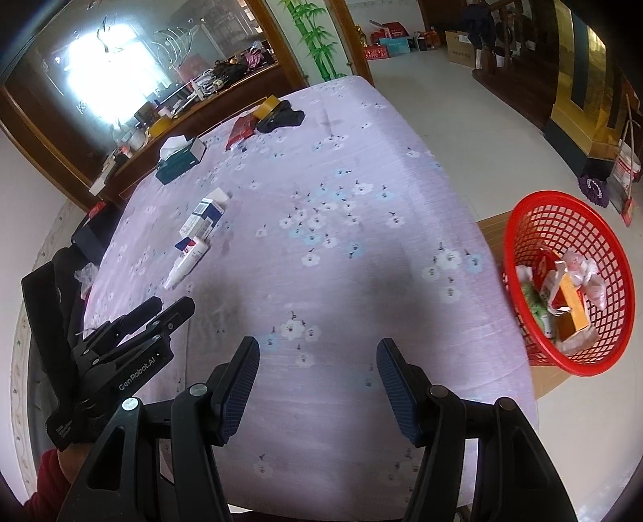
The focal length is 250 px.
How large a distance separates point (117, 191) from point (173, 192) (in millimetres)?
866

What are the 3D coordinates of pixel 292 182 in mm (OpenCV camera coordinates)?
(-38, -148, 362)

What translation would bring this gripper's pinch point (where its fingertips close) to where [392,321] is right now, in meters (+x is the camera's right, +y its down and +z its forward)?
(0.068, 0.003, 0.087)

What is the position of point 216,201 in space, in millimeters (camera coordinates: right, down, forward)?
(-173, -132, 386)

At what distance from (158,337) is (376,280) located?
19.9 cm

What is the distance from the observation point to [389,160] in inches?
12.25

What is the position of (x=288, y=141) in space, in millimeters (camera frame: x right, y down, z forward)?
(-57, -268, 432)

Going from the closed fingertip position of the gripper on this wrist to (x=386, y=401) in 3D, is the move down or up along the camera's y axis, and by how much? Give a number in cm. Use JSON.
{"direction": "down", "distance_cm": 6.9}

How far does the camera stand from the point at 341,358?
0.22m

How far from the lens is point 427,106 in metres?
1.55

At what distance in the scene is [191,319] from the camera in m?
0.31

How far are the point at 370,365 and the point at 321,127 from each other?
431 mm

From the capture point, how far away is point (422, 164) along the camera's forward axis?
0.29 m

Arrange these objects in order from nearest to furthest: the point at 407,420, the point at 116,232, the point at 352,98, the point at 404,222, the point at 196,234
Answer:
the point at 407,420, the point at 404,222, the point at 196,234, the point at 352,98, the point at 116,232

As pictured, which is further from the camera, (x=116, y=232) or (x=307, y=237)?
(x=116, y=232)

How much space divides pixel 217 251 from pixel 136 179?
3.395 ft

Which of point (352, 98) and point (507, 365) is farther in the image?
point (352, 98)

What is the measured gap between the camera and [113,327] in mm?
174

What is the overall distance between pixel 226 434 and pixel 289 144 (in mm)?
475

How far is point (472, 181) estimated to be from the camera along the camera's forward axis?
111.0 cm

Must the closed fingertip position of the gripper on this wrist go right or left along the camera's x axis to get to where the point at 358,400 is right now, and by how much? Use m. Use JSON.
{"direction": "right", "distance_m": 0.035}

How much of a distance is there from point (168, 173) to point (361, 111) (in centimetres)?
52.8

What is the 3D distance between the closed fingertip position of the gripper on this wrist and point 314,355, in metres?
0.11

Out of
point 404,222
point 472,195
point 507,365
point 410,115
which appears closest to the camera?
point 507,365

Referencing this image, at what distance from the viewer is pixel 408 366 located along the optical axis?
0.09 meters

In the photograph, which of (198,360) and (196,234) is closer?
(198,360)

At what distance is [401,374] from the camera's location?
0.08m
